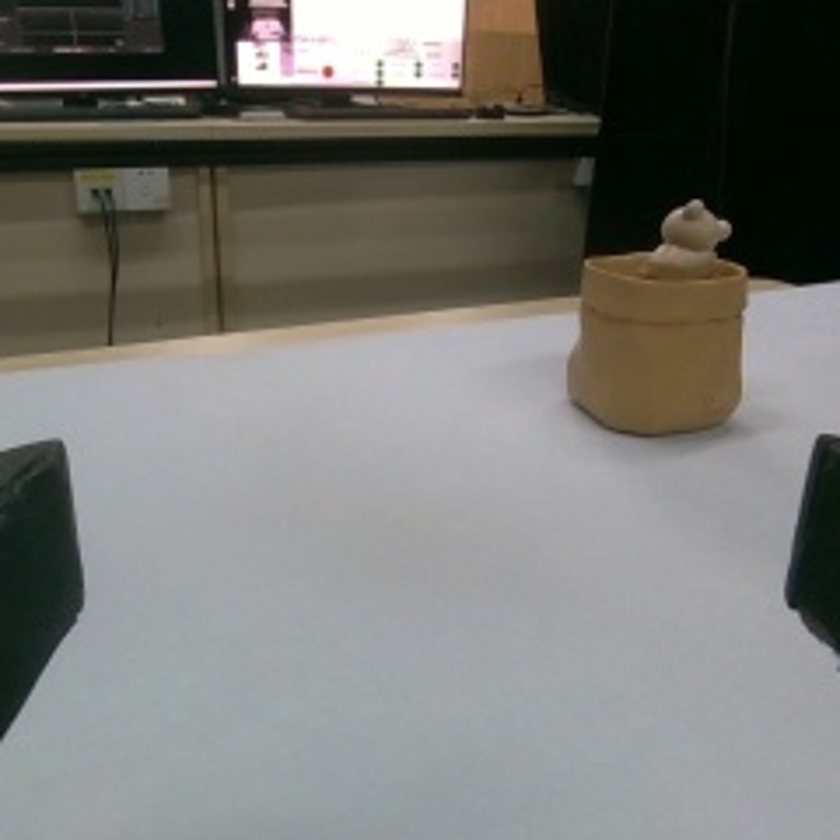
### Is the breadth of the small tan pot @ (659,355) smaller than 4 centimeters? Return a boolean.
false

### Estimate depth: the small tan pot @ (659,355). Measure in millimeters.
Approximately 360 millimeters.

